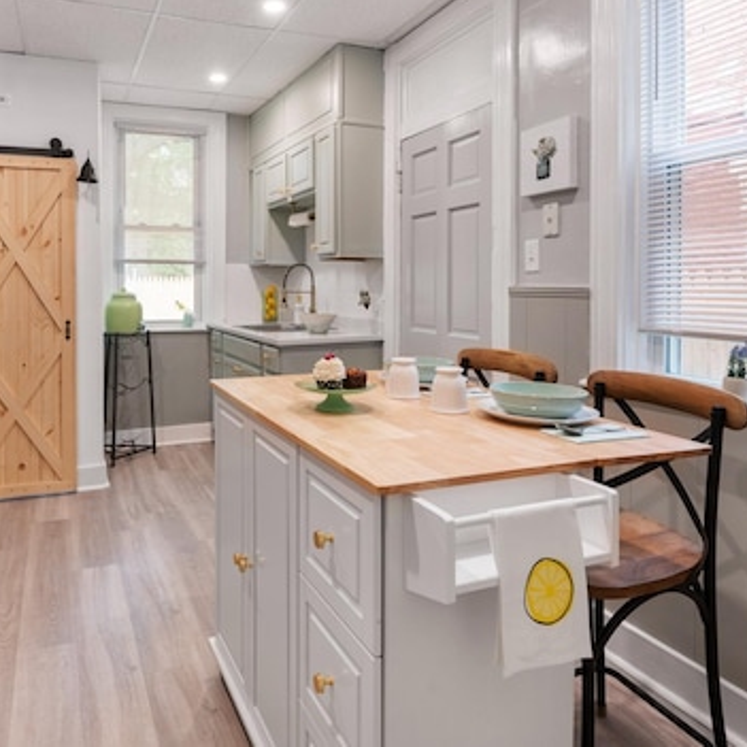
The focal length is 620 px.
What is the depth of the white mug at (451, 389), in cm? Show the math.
Opposite edges: (449, 366), (449, 413)
Actual span ≈ 11.1 cm
Span in the image = 413 - 366 = 47 px
Distance = focal length × actual span / span in the image = 620 × 11.1 / 47 = 146.4 cm
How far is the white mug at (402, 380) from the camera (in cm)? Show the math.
Opposite edges: (402, 356), (402, 399)
Actual span ≈ 11.2 cm
Span in the image = 399 - 356 = 43 px
Distance = focal length × actual span / span in the image = 620 × 11.2 / 43 = 161.5 cm
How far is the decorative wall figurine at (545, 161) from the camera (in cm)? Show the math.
Opposite edges: (551, 120), (551, 194)
Actual span ≈ 24.4 cm
Span in the image = 194 - 120 = 74 px
Distance = focal length × actual span / span in the image = 620 × 24.4 / 74 = 204.4 cm
